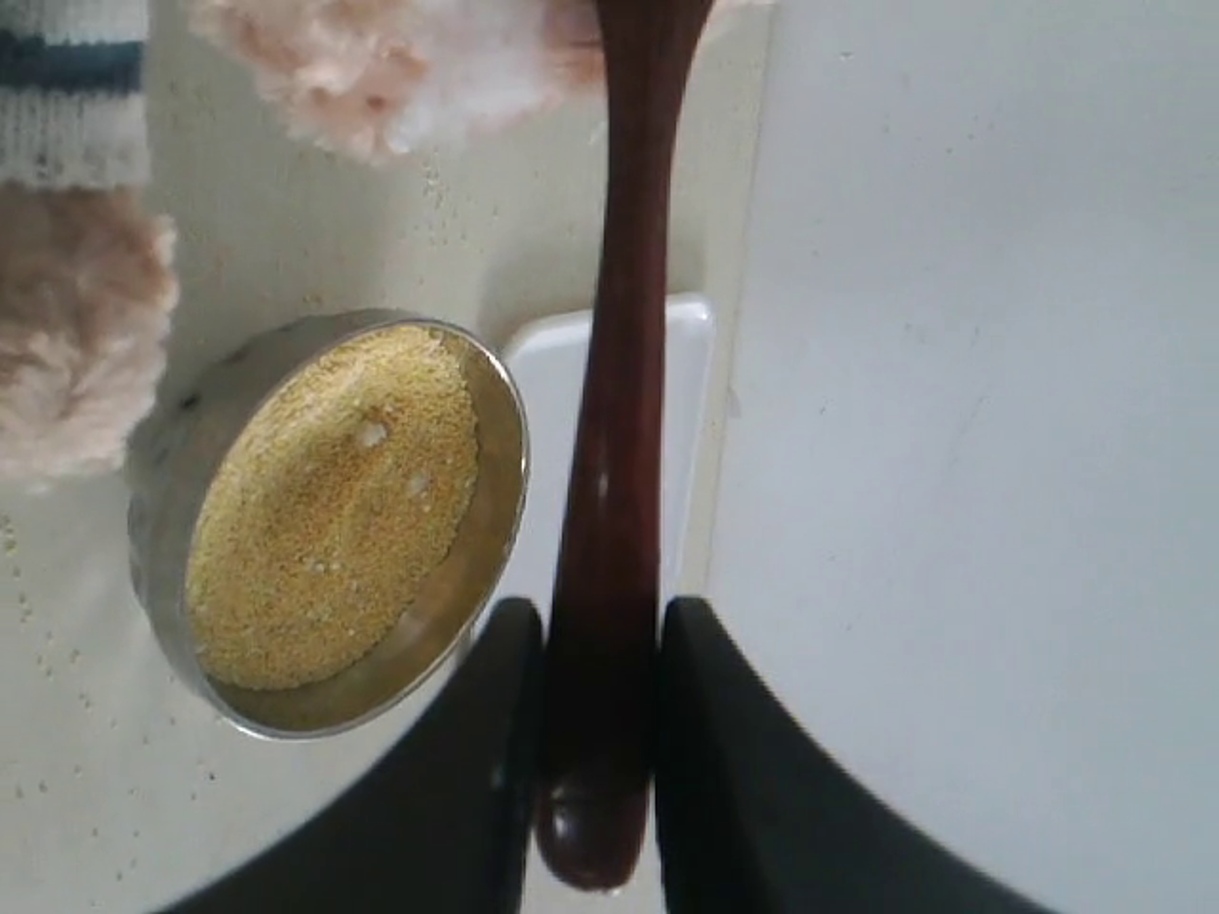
Would the horizontal pixel coordinate of the centre be larger than that of the steel bowl at (x=179, y=448)? Answer: yes
Of the left or right border of the picture, which does the steel bowl at (x=179, y=448) sit away from? Answer: right
